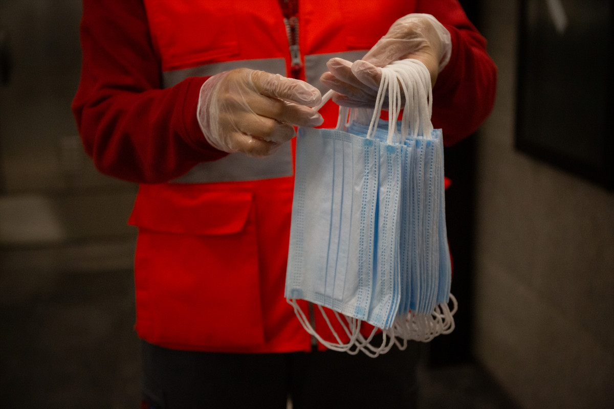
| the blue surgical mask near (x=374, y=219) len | 29.5 centimeters. |
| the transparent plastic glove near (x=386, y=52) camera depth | 93.1 centimeters. |
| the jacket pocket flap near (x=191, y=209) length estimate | 13.7 centimeters. |
